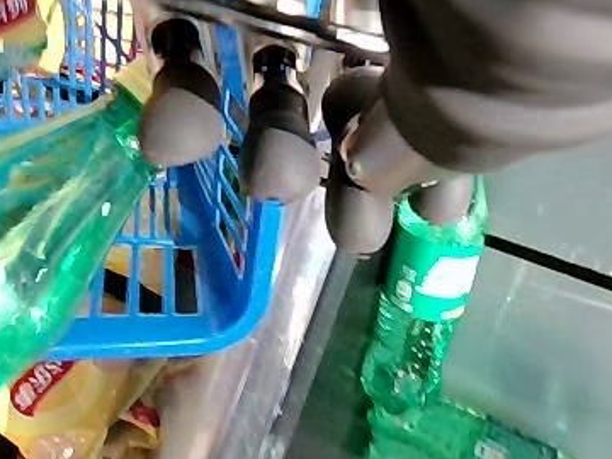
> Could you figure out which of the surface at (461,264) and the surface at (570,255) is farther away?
Measured from the camera, the farther of the surface at (461,264) and the surface at (570,255) is the surface at (570,255).
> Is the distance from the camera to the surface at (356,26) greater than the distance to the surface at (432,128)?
yes
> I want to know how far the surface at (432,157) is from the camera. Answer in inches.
The surface at (432,157) has a depth from the camera of 3 inches.
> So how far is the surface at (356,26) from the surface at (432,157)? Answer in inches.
The real-world distance between the surface at (356,26) and the surface at (432,157) is approximately 2 inches.
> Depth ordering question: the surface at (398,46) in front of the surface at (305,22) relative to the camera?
yes
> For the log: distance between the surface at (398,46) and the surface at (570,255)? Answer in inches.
A straight line from the surface at (398,46) to the surface at (570,255) would be 19 inches long.
